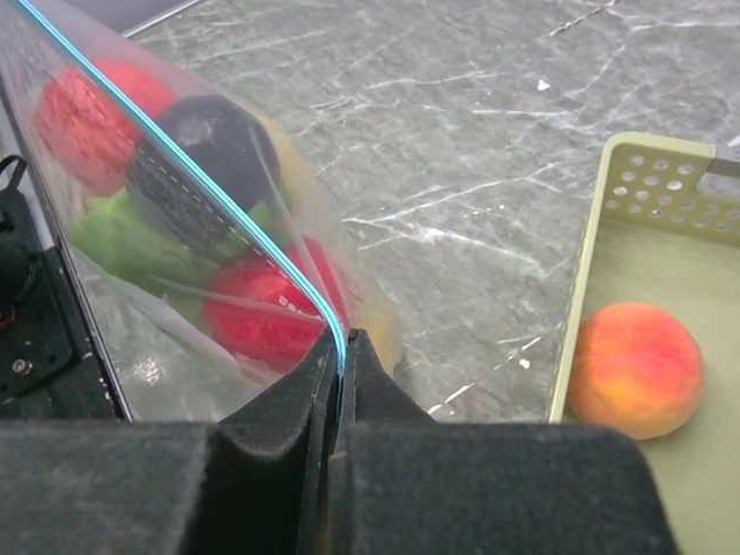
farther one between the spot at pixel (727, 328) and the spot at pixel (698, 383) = the spot at pixel (727, 328)
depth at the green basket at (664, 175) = 32.9 cm
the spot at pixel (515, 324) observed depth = 36.0 cm
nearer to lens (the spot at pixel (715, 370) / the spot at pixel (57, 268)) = the spot at pixel (715, 370)
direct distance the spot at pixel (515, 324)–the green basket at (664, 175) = 13.8 cm
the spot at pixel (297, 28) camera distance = 51.9 cm
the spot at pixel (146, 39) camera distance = 53.6 cm
